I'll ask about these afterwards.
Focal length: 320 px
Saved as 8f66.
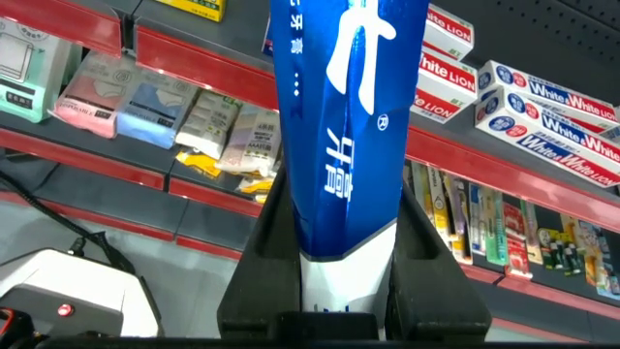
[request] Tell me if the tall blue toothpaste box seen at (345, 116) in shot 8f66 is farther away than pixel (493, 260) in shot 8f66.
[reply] no
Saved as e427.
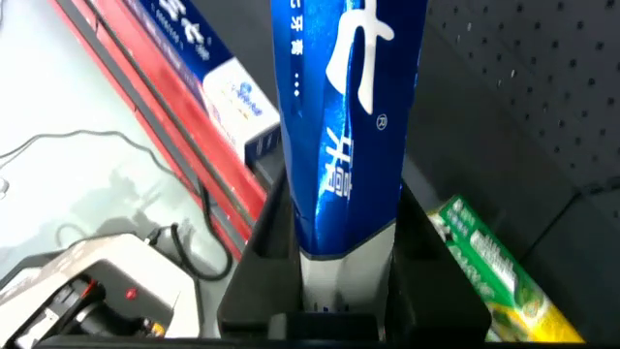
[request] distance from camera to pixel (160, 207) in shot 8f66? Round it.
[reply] around 101 centimeters
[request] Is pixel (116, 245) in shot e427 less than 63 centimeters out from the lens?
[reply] no
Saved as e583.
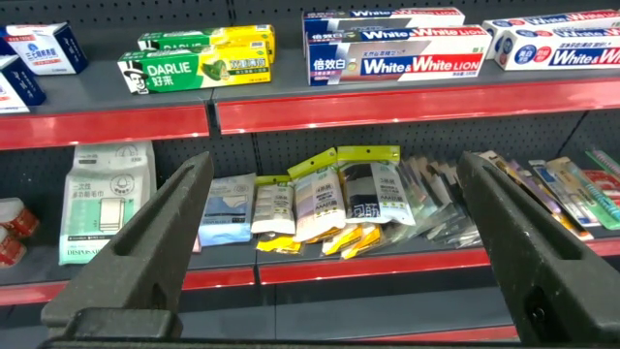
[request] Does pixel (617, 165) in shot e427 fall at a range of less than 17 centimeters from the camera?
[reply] no
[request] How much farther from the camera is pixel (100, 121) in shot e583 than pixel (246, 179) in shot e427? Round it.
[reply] 10 centimeters
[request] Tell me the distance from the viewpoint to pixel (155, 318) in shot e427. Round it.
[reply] around 88 centimeters
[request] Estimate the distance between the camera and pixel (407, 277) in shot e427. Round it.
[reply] around 7 centimeters
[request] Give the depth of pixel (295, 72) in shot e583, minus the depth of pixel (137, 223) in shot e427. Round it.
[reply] -69 centimeters
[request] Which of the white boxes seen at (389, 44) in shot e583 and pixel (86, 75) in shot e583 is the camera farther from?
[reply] pixel (86, 75) in shot e583
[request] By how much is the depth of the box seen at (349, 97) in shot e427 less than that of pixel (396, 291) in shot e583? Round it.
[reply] 95 centimeters
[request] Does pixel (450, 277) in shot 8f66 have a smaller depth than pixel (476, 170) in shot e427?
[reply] yes
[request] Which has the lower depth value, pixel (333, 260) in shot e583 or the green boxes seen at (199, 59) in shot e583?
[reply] the green boxes seen at (199, 59) in shot e583
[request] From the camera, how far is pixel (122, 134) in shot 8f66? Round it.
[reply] around 68 centimeters
